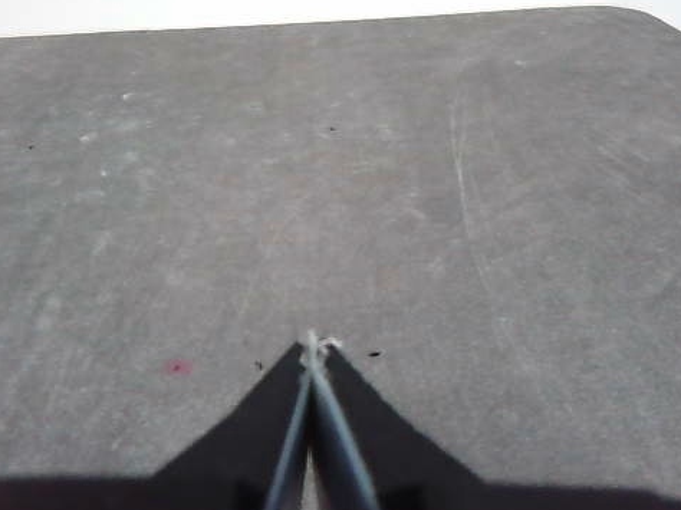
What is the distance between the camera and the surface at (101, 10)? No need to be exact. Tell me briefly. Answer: The surface at (101, 10) is at a depth of 68 cm.
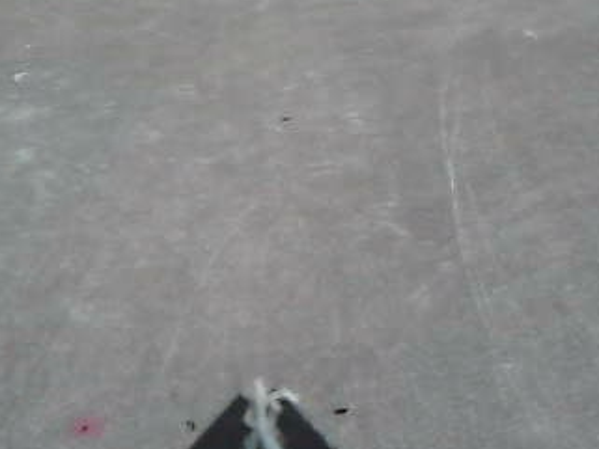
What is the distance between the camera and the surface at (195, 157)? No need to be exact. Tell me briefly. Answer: The surface at (195, 157) is at a depth of 45 cm.
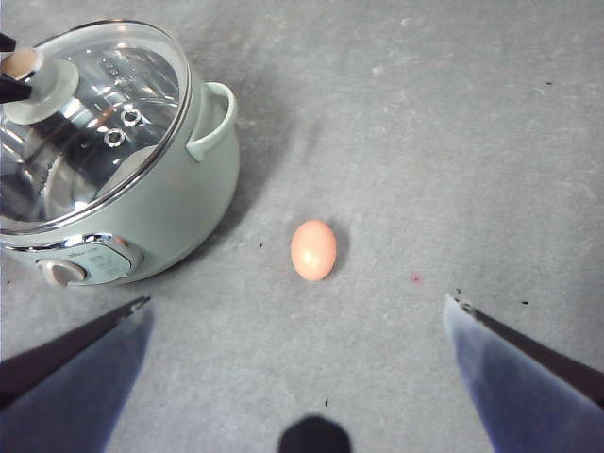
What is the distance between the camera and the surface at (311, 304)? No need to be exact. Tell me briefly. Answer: The surface at (311, 304) is at a depth of 39 cm.
